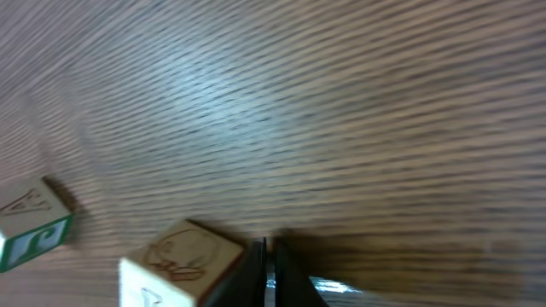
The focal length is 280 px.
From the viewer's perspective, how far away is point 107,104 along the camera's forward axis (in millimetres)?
121

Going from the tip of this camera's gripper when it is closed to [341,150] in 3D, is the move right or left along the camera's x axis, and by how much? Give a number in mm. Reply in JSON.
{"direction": "right", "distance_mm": 22}

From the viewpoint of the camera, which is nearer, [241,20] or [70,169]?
[241,20]

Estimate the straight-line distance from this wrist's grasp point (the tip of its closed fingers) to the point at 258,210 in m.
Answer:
0.016

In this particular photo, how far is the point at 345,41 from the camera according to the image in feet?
0.250

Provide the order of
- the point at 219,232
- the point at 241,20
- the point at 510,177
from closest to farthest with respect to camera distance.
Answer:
1. the point at 510,177
2. the point at 241,20
3. the point at 219,232

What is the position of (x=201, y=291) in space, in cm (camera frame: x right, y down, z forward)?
(-2.1, 4.1, 8.2)

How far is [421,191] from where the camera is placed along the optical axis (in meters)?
0.076

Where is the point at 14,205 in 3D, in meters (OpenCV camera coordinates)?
(-0.125, 0.026, 0.134)

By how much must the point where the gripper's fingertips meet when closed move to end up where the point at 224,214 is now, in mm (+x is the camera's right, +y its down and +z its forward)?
(-17, -11, 11)

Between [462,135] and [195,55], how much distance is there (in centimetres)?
8.5

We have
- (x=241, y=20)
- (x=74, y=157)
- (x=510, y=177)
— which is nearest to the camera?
(x=510, y=177)

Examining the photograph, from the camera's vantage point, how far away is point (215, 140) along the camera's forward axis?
0.331 ft

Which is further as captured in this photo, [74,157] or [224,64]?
[74,157]

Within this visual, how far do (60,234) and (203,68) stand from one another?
0.131m

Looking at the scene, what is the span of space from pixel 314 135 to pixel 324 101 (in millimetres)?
10

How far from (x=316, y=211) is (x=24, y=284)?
0.227 m

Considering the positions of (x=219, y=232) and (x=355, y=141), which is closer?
(x=355, y=141)

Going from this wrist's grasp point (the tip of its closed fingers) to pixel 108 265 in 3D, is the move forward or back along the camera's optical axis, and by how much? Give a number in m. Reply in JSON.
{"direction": "forward", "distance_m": 0.051}

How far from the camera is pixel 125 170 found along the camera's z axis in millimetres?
125

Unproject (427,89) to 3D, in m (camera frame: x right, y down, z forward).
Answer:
(0.040, -0.016, 0.071)

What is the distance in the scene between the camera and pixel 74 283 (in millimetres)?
165

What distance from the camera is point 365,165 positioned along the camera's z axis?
8.1cm

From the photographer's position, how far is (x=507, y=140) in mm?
66

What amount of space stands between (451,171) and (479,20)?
0.037m

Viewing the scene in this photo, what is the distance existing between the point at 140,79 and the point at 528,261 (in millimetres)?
136

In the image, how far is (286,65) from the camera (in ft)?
0.278
